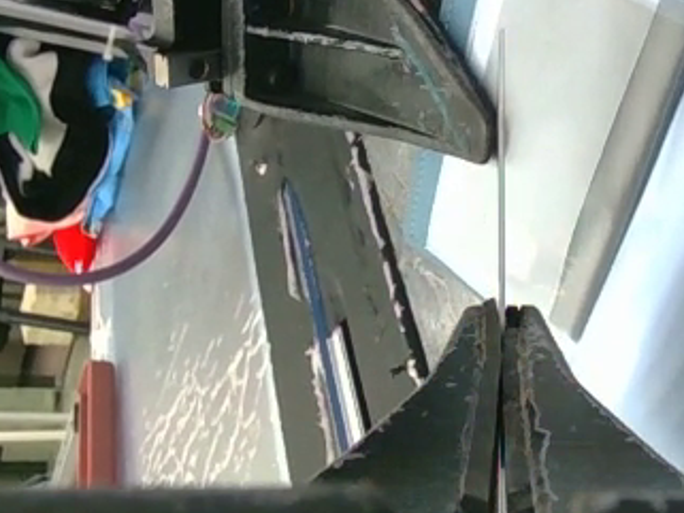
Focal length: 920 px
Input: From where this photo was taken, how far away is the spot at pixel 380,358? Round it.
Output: 34 centimeters.
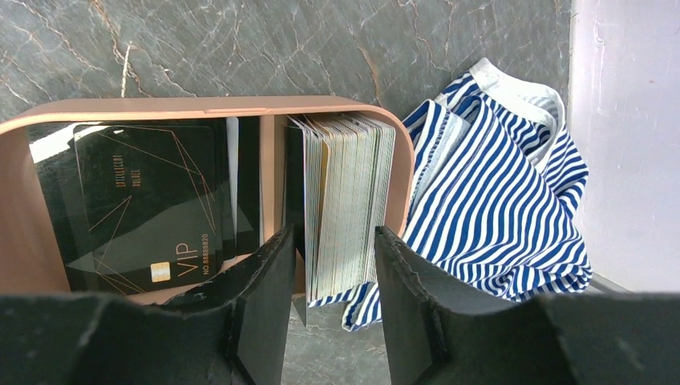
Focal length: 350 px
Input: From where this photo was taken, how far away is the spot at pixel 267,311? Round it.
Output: 9 centimeters.
